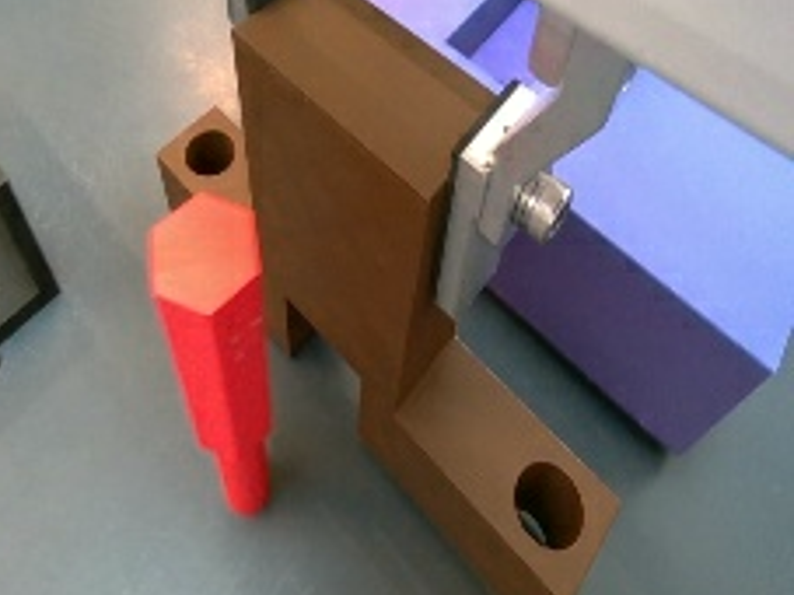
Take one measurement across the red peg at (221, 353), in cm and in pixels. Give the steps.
Physical size ~ 1.9 cm
Endpoints: (171, 357), (262, 351)
Size in pixels = sqrt((262 - 171)**2 + (357 - 351)**2) = 91 px
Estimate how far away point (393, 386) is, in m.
0.157
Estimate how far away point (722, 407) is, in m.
0.169
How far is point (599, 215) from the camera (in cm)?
17.4
